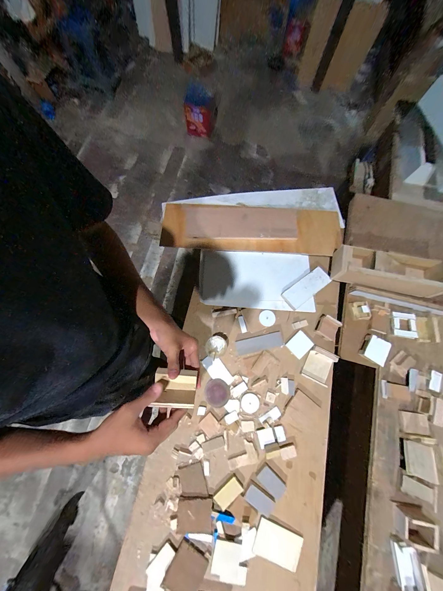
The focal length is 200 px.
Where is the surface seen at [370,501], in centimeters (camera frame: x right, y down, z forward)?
(41.9, 57.8, 56.5)

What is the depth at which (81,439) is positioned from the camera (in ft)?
0.982

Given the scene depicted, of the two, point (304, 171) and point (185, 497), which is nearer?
point (185, 497)

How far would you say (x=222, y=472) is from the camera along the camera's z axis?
58.8 cm

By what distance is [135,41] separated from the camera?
1.403m

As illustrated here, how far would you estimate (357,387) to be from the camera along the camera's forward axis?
26.29 inches

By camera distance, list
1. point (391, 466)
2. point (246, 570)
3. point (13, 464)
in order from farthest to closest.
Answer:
point (391, 466) → point (246, 570) → point (13, 464)

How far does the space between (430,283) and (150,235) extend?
1.655m

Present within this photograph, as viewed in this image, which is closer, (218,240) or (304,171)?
(218,240)

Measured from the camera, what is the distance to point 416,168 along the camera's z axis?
761 mm

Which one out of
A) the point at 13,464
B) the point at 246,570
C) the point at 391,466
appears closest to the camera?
the point at 13,464

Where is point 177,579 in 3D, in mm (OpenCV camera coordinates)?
(-110, 706, 500)

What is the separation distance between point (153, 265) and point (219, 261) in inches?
39.11

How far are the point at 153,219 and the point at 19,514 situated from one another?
2045mm

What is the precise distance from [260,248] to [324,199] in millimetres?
345

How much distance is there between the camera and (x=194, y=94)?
58.43 inches

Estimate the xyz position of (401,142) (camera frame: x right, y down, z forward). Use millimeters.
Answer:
(672, -573, 751)

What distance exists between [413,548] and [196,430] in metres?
0.611

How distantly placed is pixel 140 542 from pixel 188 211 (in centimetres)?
103.0

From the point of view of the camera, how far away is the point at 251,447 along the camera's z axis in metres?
0.602

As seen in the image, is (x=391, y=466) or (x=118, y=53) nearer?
(x=391, y=466)

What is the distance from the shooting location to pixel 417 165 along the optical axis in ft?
2.468

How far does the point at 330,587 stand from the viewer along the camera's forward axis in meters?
1.008
